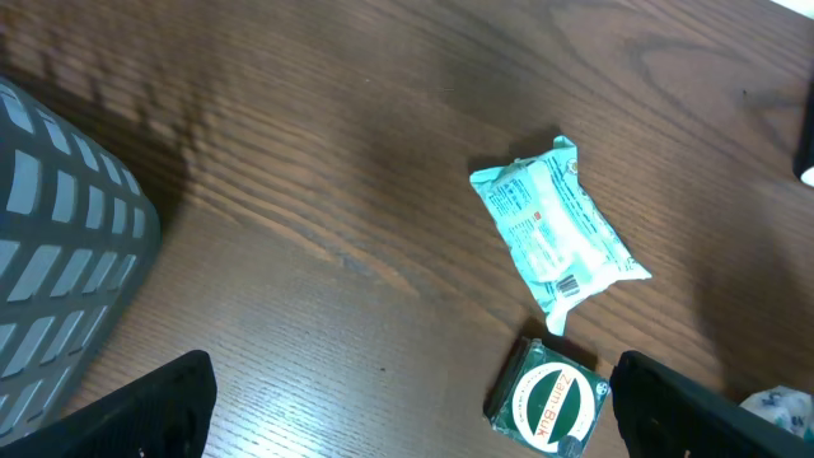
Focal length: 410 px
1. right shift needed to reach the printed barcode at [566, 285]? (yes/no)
Yes.
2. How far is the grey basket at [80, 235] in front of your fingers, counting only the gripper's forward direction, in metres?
0.089 m.
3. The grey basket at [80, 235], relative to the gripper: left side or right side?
Left.
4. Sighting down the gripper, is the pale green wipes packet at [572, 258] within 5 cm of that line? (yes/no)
No.
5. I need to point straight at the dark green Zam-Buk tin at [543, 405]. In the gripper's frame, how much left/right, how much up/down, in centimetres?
8.7 cm right / 14.8 cm down.
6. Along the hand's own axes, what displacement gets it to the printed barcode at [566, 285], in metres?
0.104 m right / 0.081 m down / 0.158 m forward.
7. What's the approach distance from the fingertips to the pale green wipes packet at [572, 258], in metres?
0.165 m.
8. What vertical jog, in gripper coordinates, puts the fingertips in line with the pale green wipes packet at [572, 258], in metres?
0.065 m down.
